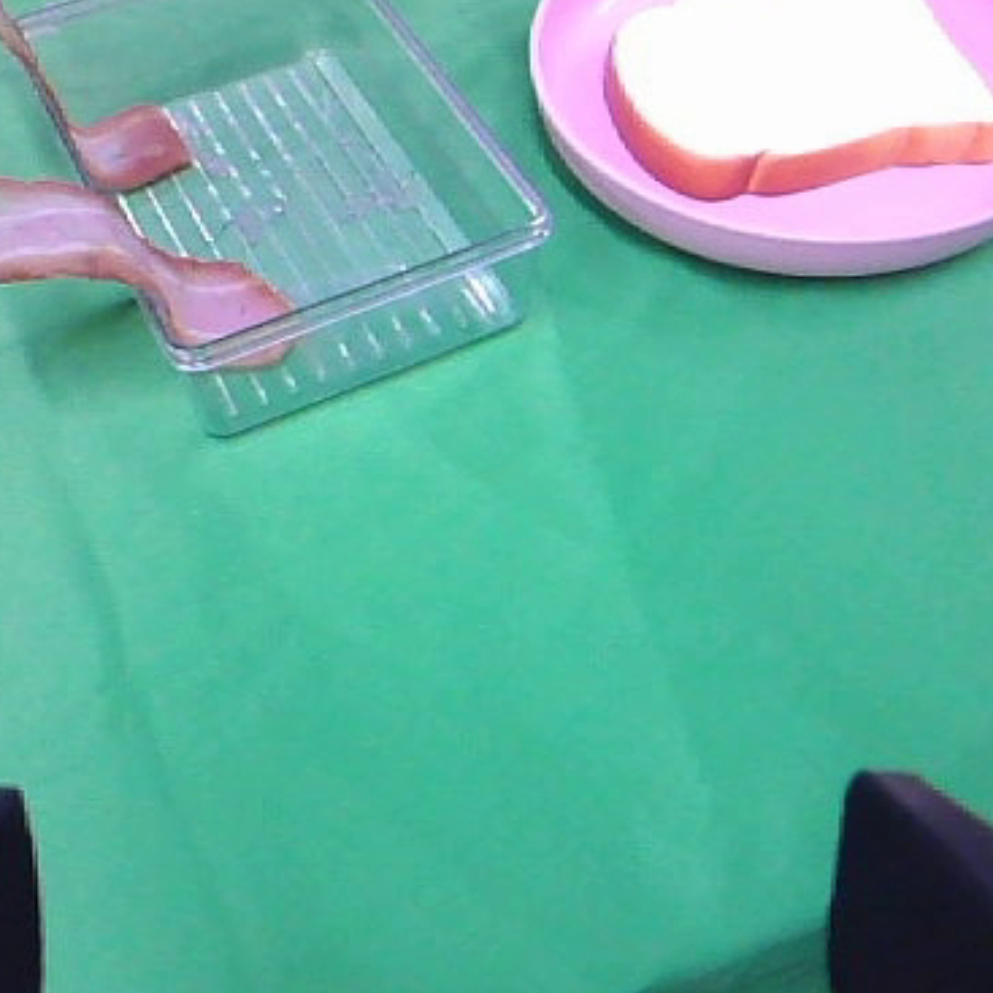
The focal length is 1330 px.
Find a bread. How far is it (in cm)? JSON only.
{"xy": [780, 82], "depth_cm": 50.1}
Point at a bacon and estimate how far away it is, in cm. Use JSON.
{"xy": [131, 147], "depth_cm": 52.0}
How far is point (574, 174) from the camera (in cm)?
49.2
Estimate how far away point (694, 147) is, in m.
0.487
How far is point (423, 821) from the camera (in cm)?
36.8
